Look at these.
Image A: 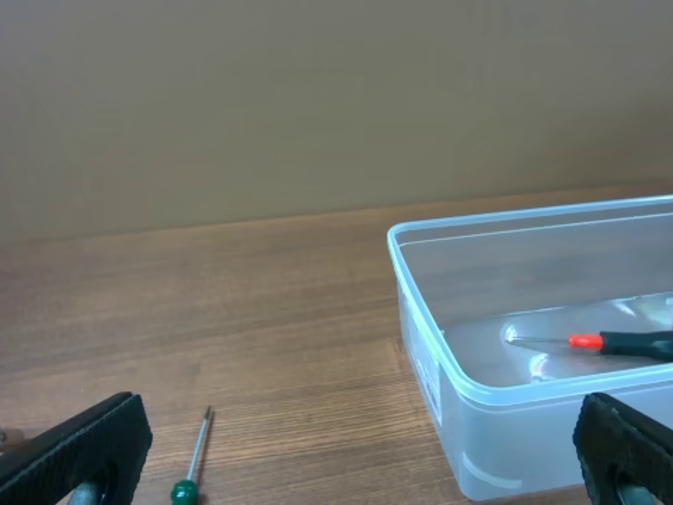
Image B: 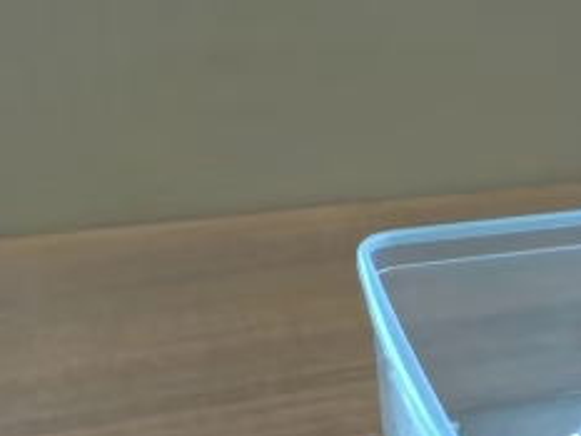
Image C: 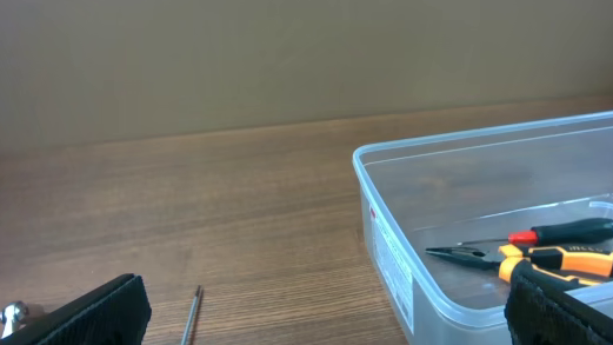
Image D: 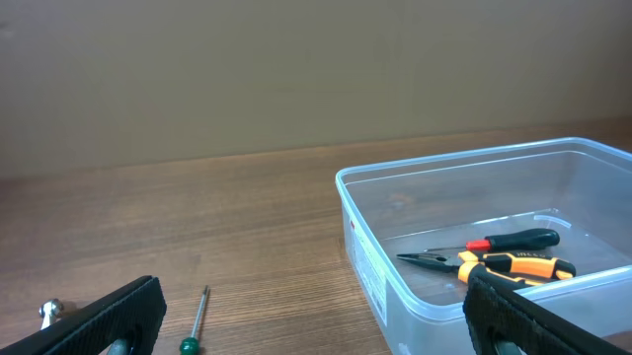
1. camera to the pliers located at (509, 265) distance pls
Roughly 31.4 centimetres
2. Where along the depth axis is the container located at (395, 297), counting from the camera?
Roughly 20.8 centimetres
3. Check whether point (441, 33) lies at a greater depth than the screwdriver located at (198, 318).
Yes
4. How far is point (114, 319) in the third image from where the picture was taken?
Roughly 8.5 centimetres
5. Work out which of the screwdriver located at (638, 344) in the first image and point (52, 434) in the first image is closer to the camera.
Point (52, 434) in the first image
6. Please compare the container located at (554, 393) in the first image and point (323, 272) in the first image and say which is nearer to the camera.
The container located at (554, 393) in the first image
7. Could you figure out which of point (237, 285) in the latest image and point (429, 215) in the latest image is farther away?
Point (429, 215) in the latest image
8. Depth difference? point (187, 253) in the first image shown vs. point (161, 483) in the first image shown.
Roughly 26.7 centimetres
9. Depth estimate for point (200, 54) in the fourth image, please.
Roughly 52.4 centimetres
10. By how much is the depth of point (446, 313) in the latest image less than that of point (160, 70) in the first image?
34.8 centimetres
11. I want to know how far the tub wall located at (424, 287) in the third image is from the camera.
Roughly 19.8 centimetres
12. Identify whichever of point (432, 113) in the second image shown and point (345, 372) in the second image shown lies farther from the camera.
Point (432, 113) in the second image shown
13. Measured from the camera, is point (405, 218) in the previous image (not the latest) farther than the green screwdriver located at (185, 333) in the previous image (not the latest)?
Yes
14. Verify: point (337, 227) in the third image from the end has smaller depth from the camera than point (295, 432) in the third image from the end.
No
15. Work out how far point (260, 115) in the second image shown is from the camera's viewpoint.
Roughly 60.3 centimetres
